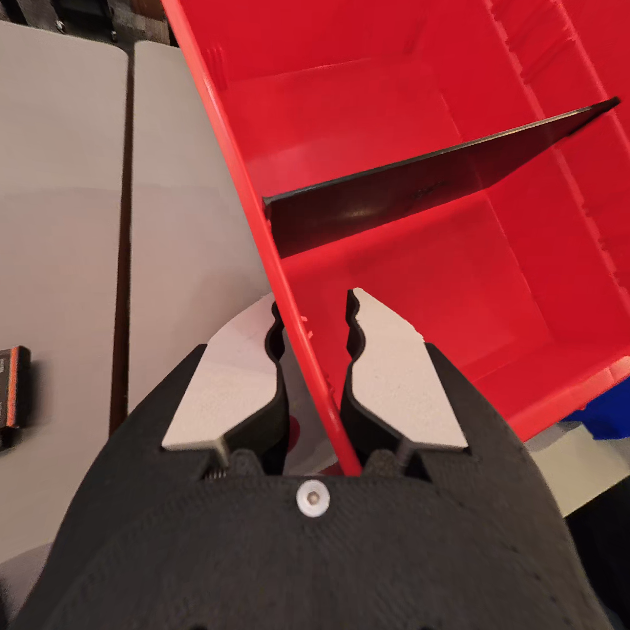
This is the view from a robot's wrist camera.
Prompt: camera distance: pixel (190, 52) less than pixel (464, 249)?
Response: yes

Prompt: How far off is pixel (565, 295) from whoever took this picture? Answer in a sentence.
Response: That's 185 millimetres.

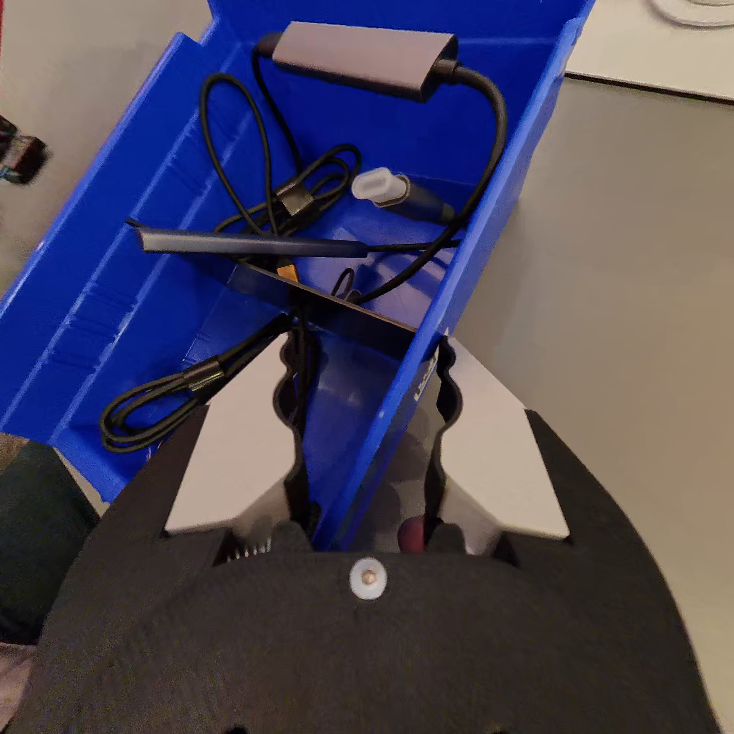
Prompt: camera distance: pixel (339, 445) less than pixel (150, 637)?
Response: no

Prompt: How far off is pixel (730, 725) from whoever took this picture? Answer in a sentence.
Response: That's 119 millimetres.

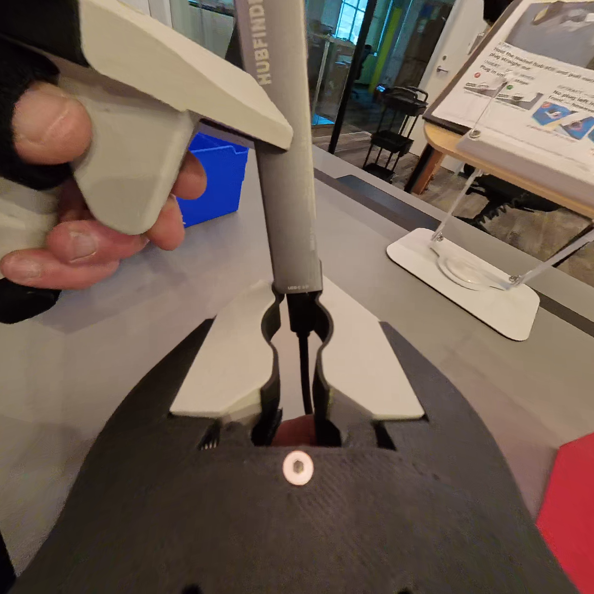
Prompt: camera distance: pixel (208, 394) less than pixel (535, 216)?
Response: yes

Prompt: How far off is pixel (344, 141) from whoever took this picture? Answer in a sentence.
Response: That's 3341 millimetres.

